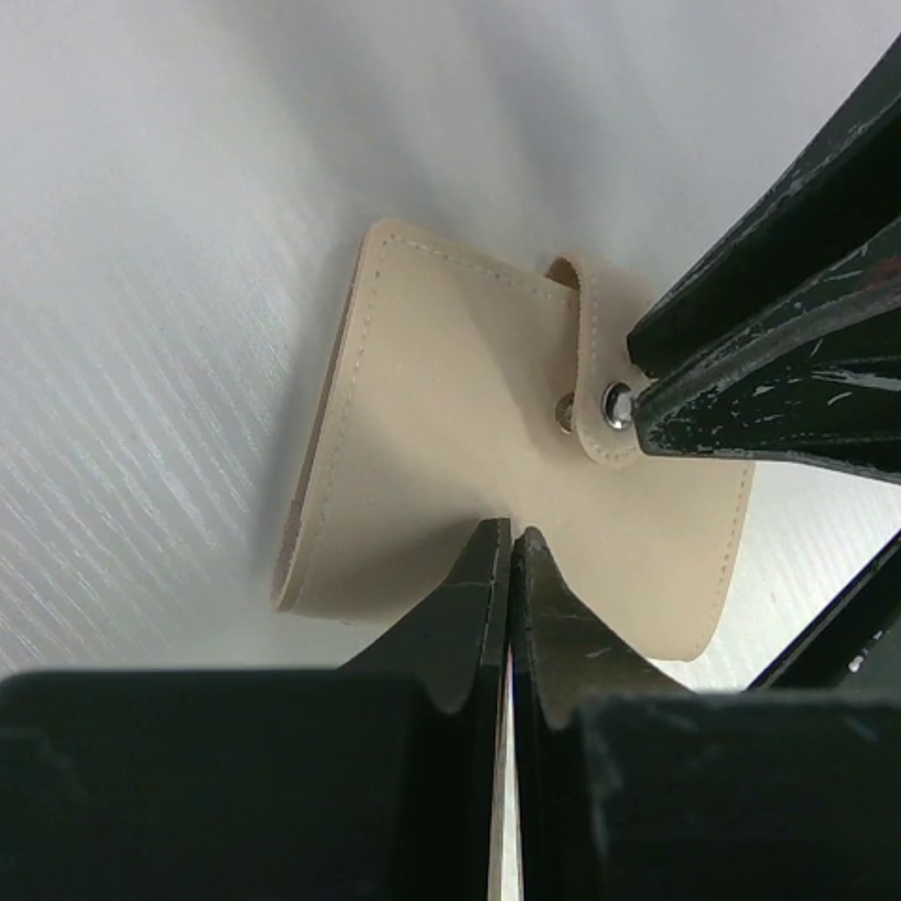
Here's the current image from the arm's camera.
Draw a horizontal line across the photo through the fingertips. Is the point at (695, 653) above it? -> No.
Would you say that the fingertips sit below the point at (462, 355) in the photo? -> Yes.
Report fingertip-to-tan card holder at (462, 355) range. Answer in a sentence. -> The tan card holder at (462, 355) is located 39mm from the end effector's fingertips.
